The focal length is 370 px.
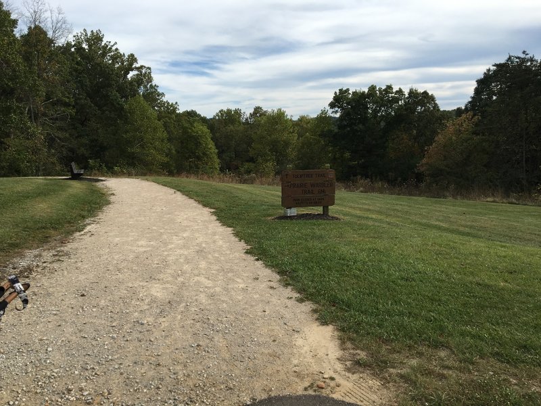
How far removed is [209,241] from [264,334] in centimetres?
374

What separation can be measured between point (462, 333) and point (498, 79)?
119 feet

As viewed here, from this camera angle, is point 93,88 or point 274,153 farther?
point 274,153

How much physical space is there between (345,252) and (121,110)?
130 feet

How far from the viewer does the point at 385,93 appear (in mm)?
43125

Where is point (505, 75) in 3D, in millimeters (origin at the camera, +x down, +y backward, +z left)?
(-10546, -30812, -19442)

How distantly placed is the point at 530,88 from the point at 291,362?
3310 cm

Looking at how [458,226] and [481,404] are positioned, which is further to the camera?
[458,226]

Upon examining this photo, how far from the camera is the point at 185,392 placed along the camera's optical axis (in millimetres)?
2531

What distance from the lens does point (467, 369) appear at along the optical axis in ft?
9.04

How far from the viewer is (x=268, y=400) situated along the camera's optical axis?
2.46 meters

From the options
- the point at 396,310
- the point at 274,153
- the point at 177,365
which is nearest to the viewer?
the point at 177,365

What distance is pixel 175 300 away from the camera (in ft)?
13.5

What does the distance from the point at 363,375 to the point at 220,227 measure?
578 cm

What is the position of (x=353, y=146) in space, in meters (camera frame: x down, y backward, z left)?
(-6.66, -43.91, -9.77)

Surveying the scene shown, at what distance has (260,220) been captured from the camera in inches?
351

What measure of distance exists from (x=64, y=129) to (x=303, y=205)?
1434 inches

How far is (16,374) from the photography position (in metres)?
2.68

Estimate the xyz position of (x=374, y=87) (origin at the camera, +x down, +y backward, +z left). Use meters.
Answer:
(-13.25, -42.81, -11.93)

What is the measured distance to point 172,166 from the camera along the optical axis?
44.9 m

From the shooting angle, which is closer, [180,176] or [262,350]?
[262,350]

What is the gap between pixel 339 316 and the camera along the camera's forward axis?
12.1 feet

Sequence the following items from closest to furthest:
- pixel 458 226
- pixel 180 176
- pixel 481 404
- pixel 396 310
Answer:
pixel 481 404, pixel 396 310, pixel 458 226, pixel 180 176
